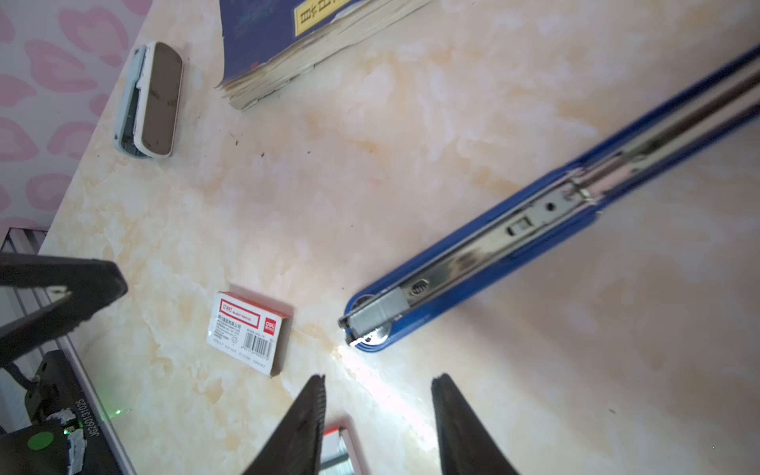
How far do you have to raise or lower the gripper, in its own frame, to point straight at the pale stapler? I need it in mm. Use signs: + is down.
Answer:
-84
I want to know the distance between the gripper fingertips and the white sleeve. I need it in mm.
Answer:
139
Is the pale stapler still farther away than 530 millimeters along the line the tool tip is pointing?
Answer:
No
Does the pale stapler lie on the left-hand or right-hand side of the gripper?
Answer:
left
